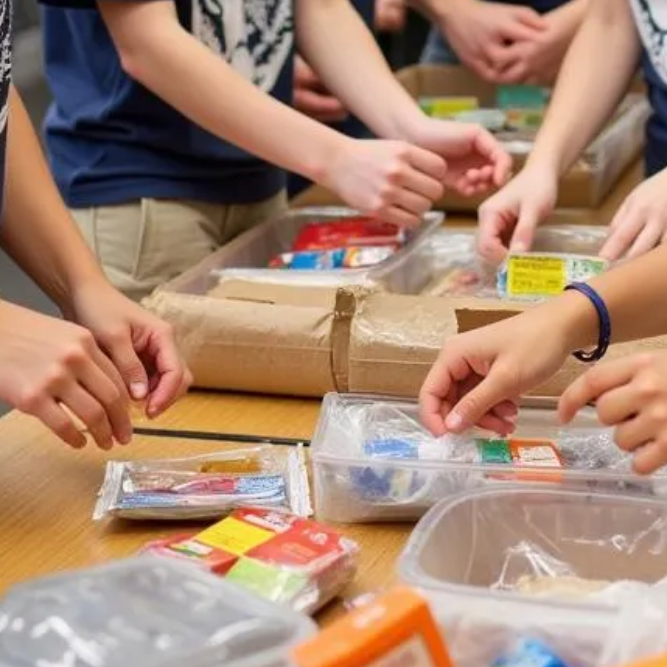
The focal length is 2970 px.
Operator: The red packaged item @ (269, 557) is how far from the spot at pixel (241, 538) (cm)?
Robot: 5.0
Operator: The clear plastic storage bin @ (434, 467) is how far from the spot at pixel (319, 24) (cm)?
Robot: 98.3
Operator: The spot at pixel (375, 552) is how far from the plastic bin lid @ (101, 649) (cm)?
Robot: 42.8
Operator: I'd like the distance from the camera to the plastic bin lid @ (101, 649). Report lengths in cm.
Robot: 195.1
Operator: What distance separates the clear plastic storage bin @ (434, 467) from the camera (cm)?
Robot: 237.3
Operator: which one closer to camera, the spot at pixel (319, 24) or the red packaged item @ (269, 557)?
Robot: red packaged item @ (269, 557)
